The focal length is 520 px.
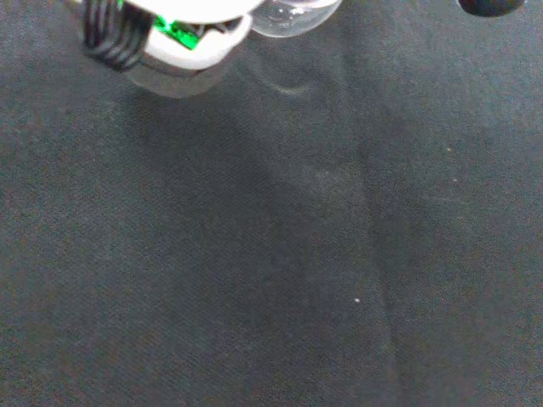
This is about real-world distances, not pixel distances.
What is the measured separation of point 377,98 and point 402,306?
0.063m

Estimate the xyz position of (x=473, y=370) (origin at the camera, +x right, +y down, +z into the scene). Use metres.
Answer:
(0.050, 0.042, 0.131)

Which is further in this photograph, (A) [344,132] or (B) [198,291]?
(A) [344,132]

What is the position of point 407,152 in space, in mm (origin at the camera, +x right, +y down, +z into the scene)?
(39, -15, 152)

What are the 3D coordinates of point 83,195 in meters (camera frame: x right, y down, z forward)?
(-0.044, -0.002, 0.120)

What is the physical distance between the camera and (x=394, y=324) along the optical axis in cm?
13.0

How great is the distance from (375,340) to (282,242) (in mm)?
33

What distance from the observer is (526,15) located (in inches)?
7.53

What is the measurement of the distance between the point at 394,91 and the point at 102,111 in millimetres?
86

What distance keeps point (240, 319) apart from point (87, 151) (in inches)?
2.12

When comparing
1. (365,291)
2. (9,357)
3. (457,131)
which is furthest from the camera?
(457,131)

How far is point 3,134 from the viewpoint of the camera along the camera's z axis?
12.0 cm

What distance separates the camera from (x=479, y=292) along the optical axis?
14.1 centimetres

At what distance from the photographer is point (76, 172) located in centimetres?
12.2

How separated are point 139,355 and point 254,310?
27 mm

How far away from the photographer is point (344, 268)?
132 mm

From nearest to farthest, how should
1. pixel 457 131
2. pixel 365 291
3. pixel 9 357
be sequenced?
pixel 9 357 < pixel 365 291 < pixel 457 131

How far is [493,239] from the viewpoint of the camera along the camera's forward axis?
0.149 m

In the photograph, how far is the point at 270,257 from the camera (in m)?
0.127

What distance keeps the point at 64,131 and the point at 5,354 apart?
2.04 inches

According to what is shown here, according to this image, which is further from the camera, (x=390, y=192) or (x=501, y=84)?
(x=501, y=84)

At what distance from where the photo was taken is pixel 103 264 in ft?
0.379

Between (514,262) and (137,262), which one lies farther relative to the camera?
(514,262)
